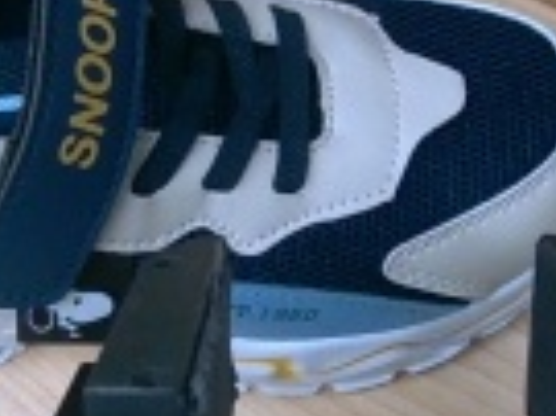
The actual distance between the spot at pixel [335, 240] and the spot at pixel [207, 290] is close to 9.1 cm.
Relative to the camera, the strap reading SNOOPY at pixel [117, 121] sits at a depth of 16.1 cm.
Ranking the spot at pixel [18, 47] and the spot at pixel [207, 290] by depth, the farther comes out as the spot at pixel [18, 47].
